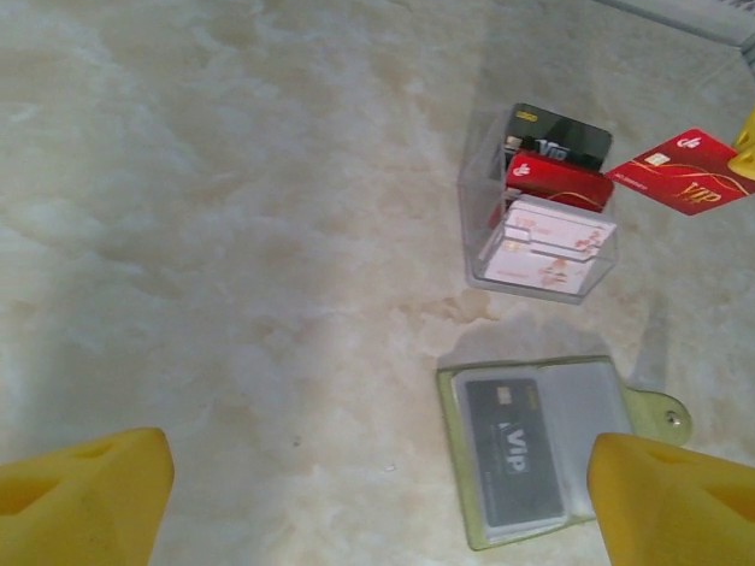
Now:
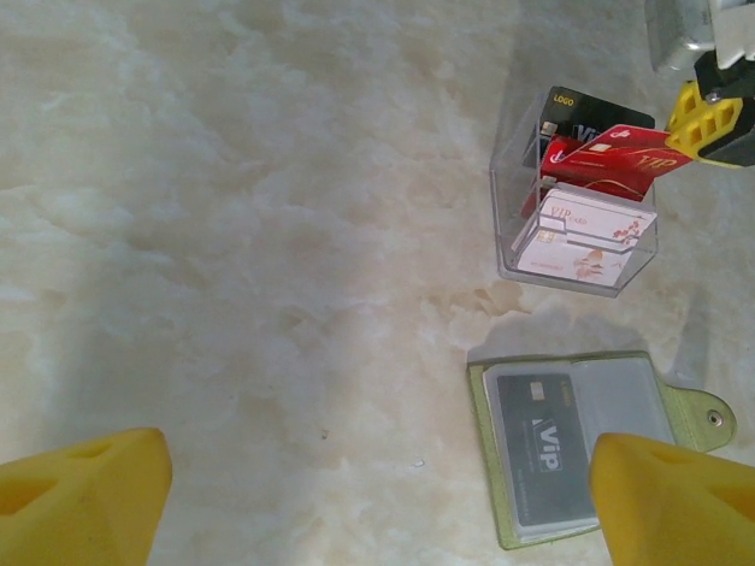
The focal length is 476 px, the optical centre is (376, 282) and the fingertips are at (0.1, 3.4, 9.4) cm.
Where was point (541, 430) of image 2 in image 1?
[508, 433]
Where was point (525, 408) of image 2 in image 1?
[493, 412]
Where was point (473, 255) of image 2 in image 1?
[442, 265]
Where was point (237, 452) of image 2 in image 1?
[209, 459]
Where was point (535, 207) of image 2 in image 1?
[500, 218]
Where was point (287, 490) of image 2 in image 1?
[259, 497]
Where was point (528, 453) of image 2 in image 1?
[496, 456]
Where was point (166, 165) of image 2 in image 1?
[139, 177]
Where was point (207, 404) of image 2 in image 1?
[179, 412]
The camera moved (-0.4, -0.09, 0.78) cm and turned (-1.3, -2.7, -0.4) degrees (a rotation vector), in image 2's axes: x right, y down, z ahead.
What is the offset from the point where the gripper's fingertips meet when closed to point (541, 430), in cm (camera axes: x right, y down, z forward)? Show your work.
In image 1: (508, 433)
Lens distortion: small
Without the rotation = (508, 433) rotated by (1.3, 2.7, 0.4) degrees = (530, 424)
Shift in x = 530 - 541 = -11 px
Pixels from centre = 530 - 376 = 154 px
Depth = (focal length * move right - pixels from centre * move ahead) / shift = (476 * (-0.4) - 154 * 0.78) / (-11) = (-190.4 - 120.12) / (-11) = -310.52 / (-11) = 28.2 cm
Right of the camera ≈ 9.9 cm
Down from the camera ≈ 8.9 cm
Offset = (right, down, depth) - fingertips = (9.9, 8.9, 28.2) - (0.1, 3.4, 9.4) = (9.8, 5.5, 18.8) cm
Between the fingers? no
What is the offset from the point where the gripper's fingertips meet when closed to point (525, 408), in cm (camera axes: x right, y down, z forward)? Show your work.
In image 1: (493, 412)
Lens distortion: small
Without the rotation = (493, 412) rotated by (1.3, 2.7, 0.4) degrees = (515, 403)
Shift in x = 515 - 525 = -10 px
Pixels from centre = 515 - 376 = 139 px
Depth = (focal length * move right - pixels from centre * move ahead) / shift = (476 * (-0.4) - 139 * 0.78) / (-10) = (-190.4 - 108.42) / (-10) = -298.82 / (-10) = 29.9 cm
Right of the camera = (x - centre x) * depth / focal length = (525 - 376) * 29.9 / 476 = 9.4 cm
Down from the camera = (y - centre y) * depth / focal length = (408 - 282) * 29.9 / 476 = 7.9 cm
Offset = (right, down, depth) - fingertips = (9.4, 7.9, 29.9) - (0.1, 3.4, 9.4) = (9.3, 4.5, 20.5) cm
Between the fingers? no
